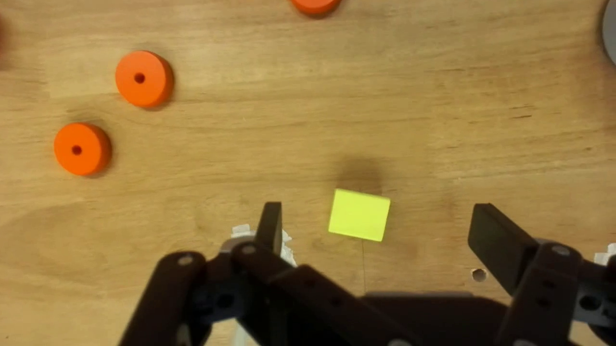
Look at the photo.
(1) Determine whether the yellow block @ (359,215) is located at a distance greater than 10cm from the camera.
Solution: yes
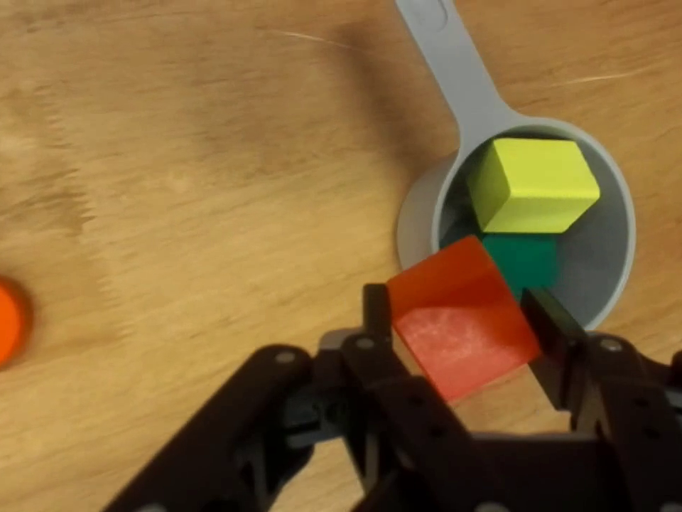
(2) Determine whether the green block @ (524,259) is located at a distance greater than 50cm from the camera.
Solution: no
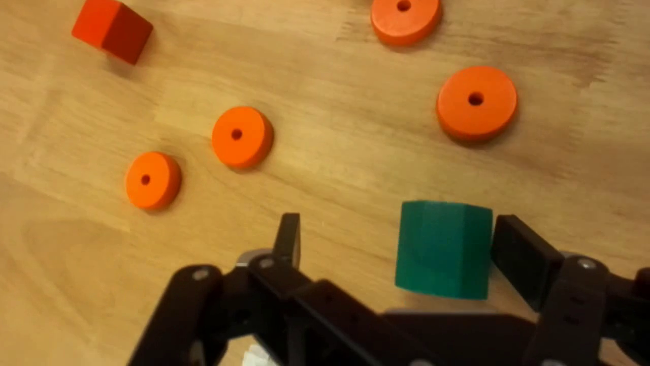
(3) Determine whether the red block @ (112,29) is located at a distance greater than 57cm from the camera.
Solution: no
